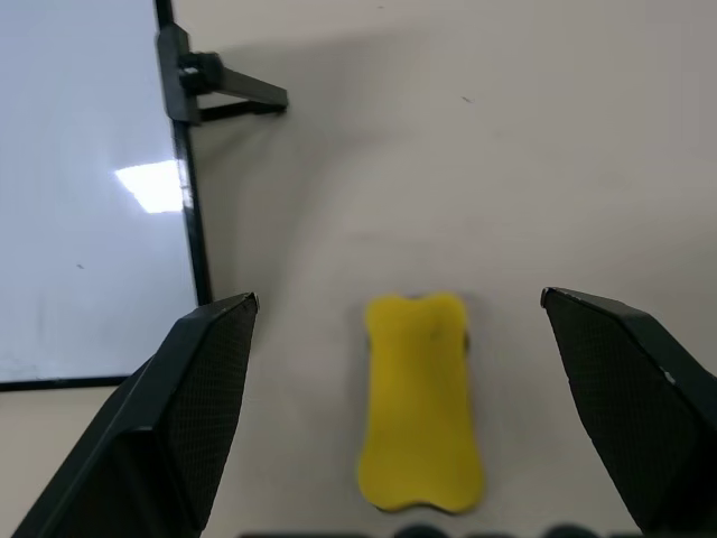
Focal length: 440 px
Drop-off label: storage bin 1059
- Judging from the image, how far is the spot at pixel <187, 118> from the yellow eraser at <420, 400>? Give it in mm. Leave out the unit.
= 124
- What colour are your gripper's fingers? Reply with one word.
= Black
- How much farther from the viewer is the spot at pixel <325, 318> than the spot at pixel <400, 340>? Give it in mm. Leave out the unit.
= 25
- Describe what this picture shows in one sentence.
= A yellow eraser-like object lies on a pale surface between two black gripper fingers, with a black-edged white board and a black clip or stand at the left.
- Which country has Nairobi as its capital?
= Kenya
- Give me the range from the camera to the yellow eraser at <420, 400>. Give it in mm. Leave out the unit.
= 155
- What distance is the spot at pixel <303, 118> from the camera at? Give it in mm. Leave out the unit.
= 200
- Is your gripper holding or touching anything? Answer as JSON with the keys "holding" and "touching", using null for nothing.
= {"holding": null, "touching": null}
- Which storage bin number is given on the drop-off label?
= Bin 1059
